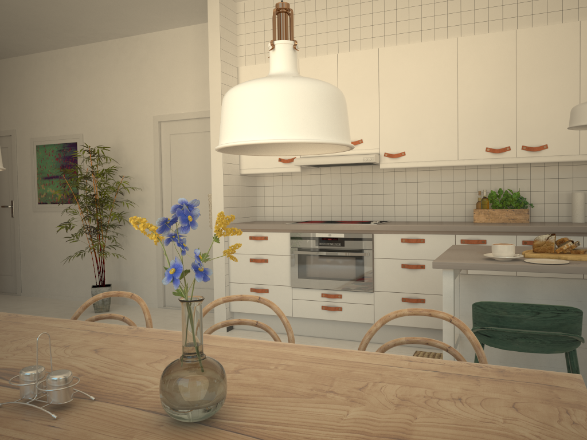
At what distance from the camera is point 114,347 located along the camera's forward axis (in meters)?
1.34

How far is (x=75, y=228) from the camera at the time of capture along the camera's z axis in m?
5.84

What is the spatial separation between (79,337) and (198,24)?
169 inches

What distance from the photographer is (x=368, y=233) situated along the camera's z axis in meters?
3.91

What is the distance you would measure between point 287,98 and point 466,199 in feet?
12.1

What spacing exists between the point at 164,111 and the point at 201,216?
1166 millimetres

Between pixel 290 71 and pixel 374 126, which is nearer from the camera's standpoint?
pixel 290 71

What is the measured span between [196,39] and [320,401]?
4764mm

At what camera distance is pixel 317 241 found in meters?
4.05

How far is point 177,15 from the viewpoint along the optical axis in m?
4.84

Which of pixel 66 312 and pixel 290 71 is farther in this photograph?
pixel 66 312

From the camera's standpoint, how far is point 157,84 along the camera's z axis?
5.31 m

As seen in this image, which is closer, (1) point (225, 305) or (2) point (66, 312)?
(1) point (225, 305)

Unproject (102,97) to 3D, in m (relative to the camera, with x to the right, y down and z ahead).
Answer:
(-2.11, -1.32, 5.61)

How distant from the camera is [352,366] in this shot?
1156 mm

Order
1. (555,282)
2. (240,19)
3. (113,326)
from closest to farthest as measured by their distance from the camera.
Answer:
(113,326) → (555,282) → (240,19)

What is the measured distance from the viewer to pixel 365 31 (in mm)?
4084

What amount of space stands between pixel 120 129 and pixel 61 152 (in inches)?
35.2

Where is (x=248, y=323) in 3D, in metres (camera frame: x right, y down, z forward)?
(-0.14, 0.34, 1.62)

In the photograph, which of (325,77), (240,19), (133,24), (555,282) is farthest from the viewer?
(133,24)

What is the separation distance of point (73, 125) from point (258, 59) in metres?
2.59

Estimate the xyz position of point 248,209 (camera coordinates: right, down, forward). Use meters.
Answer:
(-0.42, -0.06, 4.74)

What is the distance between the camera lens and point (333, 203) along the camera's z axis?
4.59 meters
